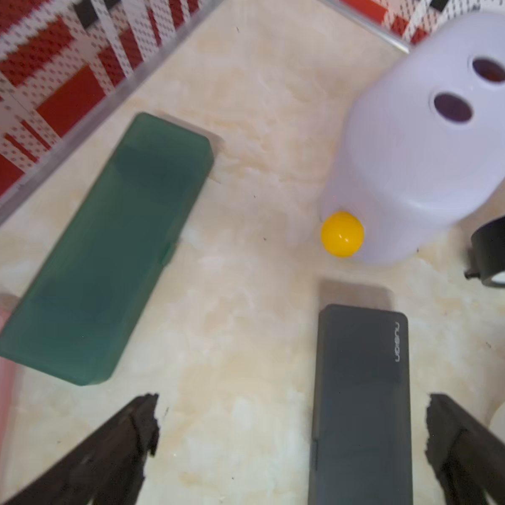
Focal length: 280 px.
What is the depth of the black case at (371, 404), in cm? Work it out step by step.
Physical span ≈ 7.1 cm
Edges: (314, 404), (410, 404)
Span in pixels = 410 - 314 = 96 px
Depth = focal length * physical span / span in pixels = 280 * 7.1 / 96 = 20.7 cm
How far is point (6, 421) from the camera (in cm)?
19.0
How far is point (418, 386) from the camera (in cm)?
23.8
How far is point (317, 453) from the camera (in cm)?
19.3
